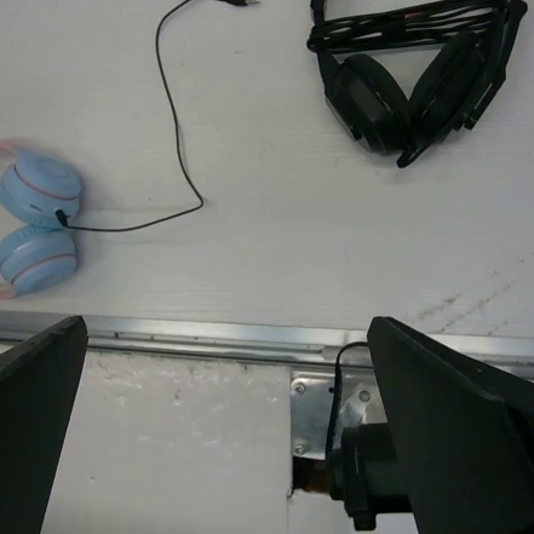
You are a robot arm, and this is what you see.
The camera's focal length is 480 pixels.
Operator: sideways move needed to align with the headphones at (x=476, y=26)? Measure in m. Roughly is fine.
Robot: Should be 0.20 m right.
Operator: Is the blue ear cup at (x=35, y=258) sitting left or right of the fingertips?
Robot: Left, judging by the image.
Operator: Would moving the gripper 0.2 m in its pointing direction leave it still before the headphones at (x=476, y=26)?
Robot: yes
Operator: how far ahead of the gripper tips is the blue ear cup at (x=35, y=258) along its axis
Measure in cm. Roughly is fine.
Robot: About 23 cm.
